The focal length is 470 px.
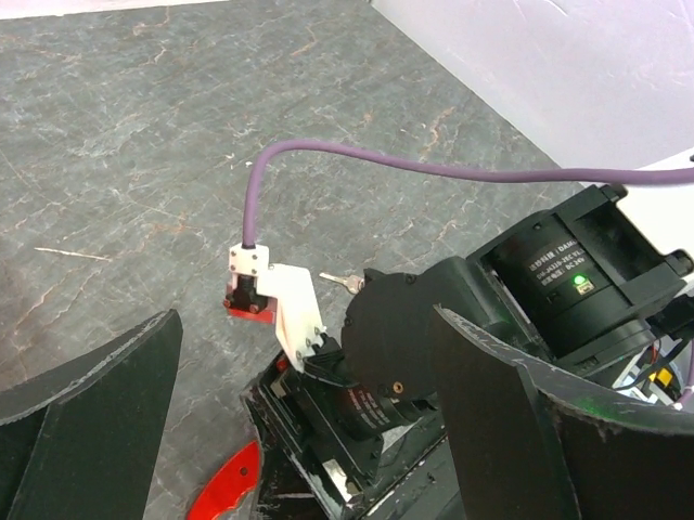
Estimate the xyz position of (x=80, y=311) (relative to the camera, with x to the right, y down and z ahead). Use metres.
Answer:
(-0.236, 0.046, 0.396)

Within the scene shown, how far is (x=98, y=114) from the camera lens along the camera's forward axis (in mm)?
537

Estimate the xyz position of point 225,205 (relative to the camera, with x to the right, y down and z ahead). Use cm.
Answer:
(-13.9, -6.2, 52.2)

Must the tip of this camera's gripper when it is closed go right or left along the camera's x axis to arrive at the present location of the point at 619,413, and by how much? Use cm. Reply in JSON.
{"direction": "right", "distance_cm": 5.4}

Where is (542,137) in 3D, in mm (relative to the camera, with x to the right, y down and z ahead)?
(349, -221, 868)

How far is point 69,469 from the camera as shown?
2.98 inches

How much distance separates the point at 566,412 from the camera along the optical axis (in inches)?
2.94

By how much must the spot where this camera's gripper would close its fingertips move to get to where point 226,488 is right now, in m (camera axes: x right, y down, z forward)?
(-0.080, 0.158, 0.206)

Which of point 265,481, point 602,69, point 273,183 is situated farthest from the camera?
point 602,69

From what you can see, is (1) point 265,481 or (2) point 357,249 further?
(2) point 357,249

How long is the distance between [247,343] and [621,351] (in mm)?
303

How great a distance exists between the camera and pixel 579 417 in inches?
2.80

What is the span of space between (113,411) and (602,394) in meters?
0.094

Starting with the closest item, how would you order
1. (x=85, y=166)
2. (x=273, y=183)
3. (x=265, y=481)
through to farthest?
(x=265, y=481) < (x=85, y=166) < (x=273, y=183)

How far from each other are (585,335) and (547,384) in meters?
0.170

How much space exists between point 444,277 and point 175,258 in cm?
33.6

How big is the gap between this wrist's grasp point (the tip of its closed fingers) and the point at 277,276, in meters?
0.146

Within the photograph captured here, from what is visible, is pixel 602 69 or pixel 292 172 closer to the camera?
pixel 292 172

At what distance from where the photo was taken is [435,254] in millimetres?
591

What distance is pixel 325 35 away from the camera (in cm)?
82.4

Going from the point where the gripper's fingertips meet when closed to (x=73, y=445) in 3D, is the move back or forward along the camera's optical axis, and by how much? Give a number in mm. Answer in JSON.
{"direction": "back", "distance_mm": 71}

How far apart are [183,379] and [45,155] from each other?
0.296 metres

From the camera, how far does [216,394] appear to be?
1.302ft

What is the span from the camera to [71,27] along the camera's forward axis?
24.06 inches

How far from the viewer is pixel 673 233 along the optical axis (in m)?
0.236

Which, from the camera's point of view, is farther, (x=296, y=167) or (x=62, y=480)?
(x=296, y=167)

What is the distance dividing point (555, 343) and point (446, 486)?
0.233 metres
